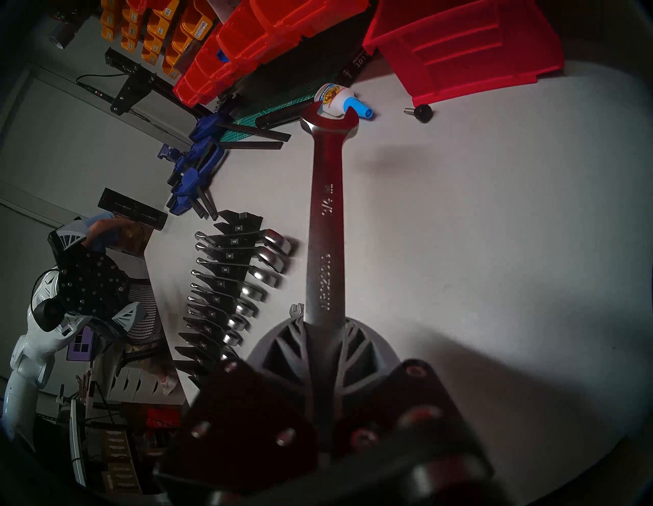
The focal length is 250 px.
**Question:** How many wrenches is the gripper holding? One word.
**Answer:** One

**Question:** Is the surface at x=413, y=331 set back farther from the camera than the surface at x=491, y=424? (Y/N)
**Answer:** Y

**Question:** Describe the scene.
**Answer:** A gripper holds a metal open-end wrench upright over a pale work table. A rack of wrenches and some blue-handled clamps lie to the left, with red and orange bins at the top. A white robot arm and a cluttered room are visible in the background on the left.

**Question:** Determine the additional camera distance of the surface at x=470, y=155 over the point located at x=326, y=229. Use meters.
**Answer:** 0.047 m

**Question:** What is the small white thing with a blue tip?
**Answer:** A small bottle

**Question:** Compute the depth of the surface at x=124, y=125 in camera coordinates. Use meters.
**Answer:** 1.741 m

